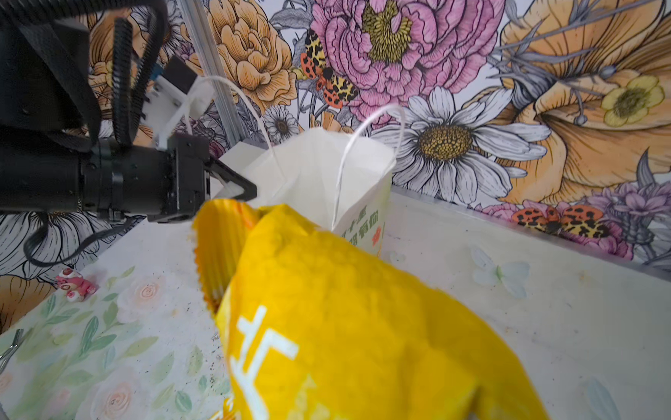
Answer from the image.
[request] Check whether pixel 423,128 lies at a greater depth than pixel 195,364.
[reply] Yes
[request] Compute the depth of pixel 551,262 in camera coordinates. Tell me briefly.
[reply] The depth is 50.0 cm.
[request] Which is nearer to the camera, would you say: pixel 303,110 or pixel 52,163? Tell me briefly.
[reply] The nearer one is pixel 52,163.
